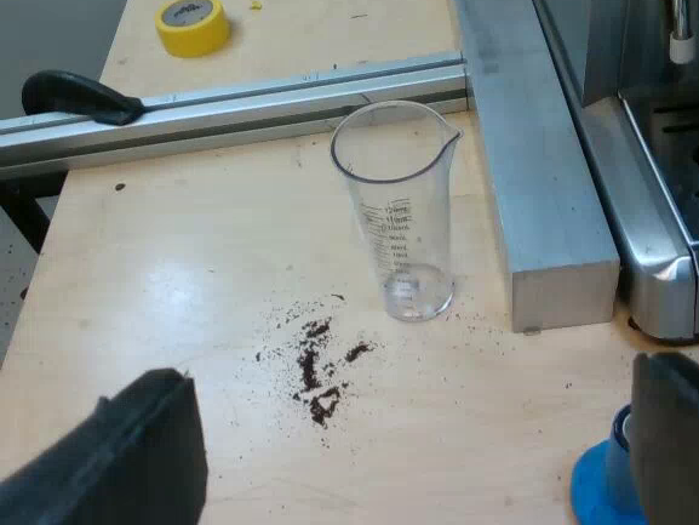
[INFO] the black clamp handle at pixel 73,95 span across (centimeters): 2.7
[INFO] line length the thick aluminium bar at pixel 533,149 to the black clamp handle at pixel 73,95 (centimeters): 31.6
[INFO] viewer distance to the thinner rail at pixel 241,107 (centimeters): 50.2
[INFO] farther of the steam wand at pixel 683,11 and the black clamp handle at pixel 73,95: black clamp handle
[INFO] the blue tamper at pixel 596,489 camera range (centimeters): 31.2
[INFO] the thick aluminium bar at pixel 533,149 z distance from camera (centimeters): 40.2
